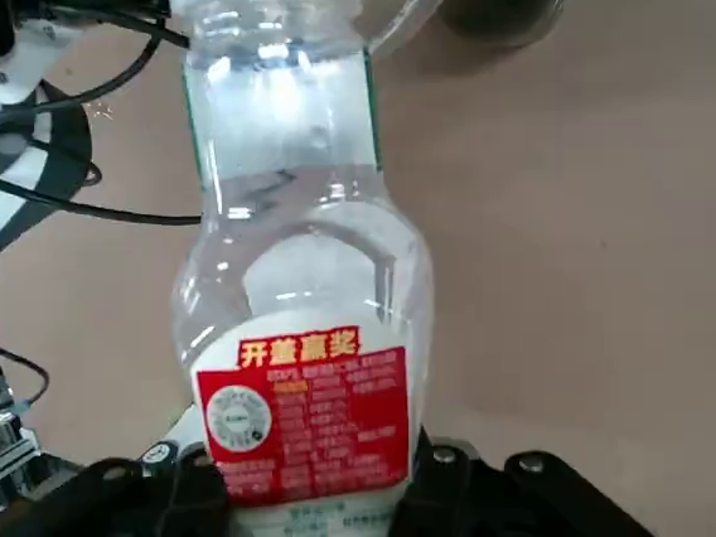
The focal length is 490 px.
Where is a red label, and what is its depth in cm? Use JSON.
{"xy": [308, 422], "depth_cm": 9.3}
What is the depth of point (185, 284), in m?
0.102
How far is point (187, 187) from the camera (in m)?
0.691
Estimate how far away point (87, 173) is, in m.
0.337
